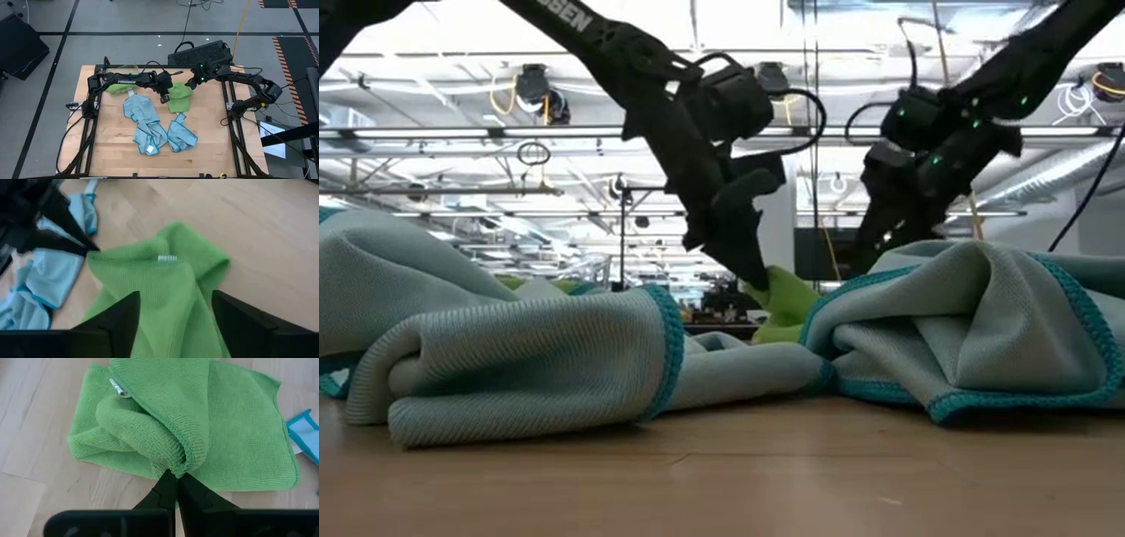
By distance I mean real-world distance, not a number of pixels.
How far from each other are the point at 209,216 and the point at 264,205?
0.06 m

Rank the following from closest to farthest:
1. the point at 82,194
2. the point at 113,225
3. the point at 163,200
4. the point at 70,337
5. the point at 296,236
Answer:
the point at 70,337
the point at 296,236
the point at 163,200
the point at 113,225
the point at 82,194

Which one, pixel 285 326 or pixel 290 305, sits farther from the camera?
pixel 290 305

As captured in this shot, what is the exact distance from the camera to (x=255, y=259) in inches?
6.92

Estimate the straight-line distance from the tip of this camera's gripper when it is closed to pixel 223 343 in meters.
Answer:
0.10

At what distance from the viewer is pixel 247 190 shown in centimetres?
19.9

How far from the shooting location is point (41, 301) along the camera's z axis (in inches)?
11.84

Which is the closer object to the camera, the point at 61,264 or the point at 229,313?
the point at 229,313

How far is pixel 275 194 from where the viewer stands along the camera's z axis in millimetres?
182

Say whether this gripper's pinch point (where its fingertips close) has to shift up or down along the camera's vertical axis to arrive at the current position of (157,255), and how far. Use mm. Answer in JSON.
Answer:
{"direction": "up", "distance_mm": 35}

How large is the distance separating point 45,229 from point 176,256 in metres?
0.15

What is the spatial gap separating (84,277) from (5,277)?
354mm

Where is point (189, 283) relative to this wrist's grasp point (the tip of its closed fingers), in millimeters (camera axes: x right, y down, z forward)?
(23, -3, 70)

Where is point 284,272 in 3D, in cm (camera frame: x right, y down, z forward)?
(12.6, 0.3, 16.0)

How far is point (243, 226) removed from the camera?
0.627 feet

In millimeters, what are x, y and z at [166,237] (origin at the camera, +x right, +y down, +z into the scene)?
(9, -43, 218)

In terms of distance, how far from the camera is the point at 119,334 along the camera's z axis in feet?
0.22

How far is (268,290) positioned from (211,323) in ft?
0.22

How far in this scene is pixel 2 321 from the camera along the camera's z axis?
0.34 m

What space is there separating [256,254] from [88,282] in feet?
0.88

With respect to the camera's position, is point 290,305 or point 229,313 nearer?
point 229,313

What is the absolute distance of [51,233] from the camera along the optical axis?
17.1cm

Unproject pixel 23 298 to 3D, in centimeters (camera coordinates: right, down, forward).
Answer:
(-27.7, 5.9, 32.3)

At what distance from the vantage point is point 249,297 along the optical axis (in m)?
0.17

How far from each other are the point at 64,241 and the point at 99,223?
0.553ft

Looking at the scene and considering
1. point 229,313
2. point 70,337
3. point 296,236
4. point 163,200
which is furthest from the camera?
point 163,200

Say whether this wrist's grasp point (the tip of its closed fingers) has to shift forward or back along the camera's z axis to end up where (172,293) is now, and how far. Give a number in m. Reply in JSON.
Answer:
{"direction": "forward", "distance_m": 0.080}
